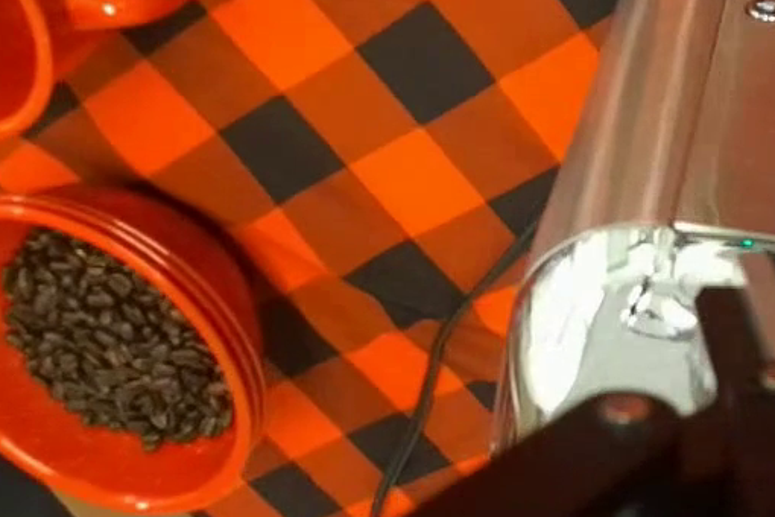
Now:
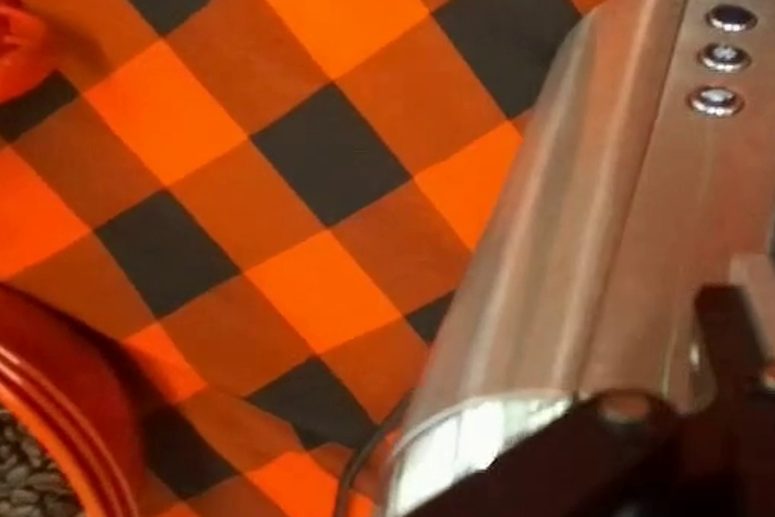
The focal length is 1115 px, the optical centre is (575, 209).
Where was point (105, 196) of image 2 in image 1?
[229, 102]
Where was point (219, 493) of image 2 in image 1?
[321, 371]
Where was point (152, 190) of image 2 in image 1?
[270, 96]
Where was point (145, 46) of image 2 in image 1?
out of view
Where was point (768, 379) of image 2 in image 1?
on the gripper
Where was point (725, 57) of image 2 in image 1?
out of view
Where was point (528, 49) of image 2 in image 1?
out of view
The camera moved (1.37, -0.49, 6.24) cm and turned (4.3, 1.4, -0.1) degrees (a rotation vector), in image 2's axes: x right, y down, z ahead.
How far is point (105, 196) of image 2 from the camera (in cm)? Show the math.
In image 1: (229, 102)
Lens distortion: small
Without the rotation = (229, 102) rotated by (-4.3, -1.4, 0.1) degrees = (201, 185)
Parallax in x = 201 - 105 = 96 px
Pixels from centre = 201 - 575 = -374 px
Depth = (focal length · move right - pixels from centre · move ahead) / parallax = (1115 · 1.37 - (-374) · 6.24) / 96 = (1527.55 - (-2333.76)) / 96 = 3861.31 / 96 = 40.2 cm
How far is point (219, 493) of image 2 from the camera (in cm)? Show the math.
In image 1: (321, 371)
Lens distortion: small
Without the rotation = (321, 371) rotated by (-4.3, -1.4, 0.1) degrees = (288, 458)
Parallax in x = 288 - 219 = 69 px
Pixels from centre = 288 - 575 = -287 px
Depth = (focal length · move right - pixels from centre · move ahead) / parallax = (1115 · 1.37 - (-287) · 6.24) / 69 = (1527.55 - (-1790.88)) / 69 = 3318.43 / 69 = 48.1 cm
